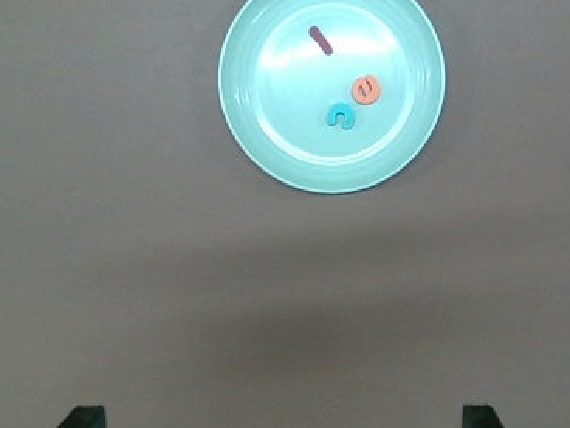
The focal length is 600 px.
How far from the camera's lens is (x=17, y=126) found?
1.854 ft

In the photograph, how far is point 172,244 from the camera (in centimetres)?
57.4

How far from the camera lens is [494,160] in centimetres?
54.5

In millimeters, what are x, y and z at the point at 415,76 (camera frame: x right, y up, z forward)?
(117, 123, 526)

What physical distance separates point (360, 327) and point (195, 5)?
1.101 feet

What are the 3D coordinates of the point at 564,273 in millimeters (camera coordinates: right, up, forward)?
(267, -57, 557)

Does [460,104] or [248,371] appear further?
[248,371]

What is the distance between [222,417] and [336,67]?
1.160 ft

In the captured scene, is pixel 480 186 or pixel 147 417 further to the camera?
pixel 147 417

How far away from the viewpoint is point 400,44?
0.524 meters

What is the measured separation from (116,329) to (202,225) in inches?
5.19

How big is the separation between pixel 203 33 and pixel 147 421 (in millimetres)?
376

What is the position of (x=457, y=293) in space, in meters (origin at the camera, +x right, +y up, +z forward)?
(0.165, -0.076, 0.566)

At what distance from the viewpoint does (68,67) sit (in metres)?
0.554

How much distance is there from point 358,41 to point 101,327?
36.2cm

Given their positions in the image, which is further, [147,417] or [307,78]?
[147,417]

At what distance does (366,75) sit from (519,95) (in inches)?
5.64

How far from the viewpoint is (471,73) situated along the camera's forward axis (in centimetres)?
53.4

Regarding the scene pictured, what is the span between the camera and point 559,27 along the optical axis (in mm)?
523

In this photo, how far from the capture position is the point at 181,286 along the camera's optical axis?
580 mm

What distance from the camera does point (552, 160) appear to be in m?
0.542
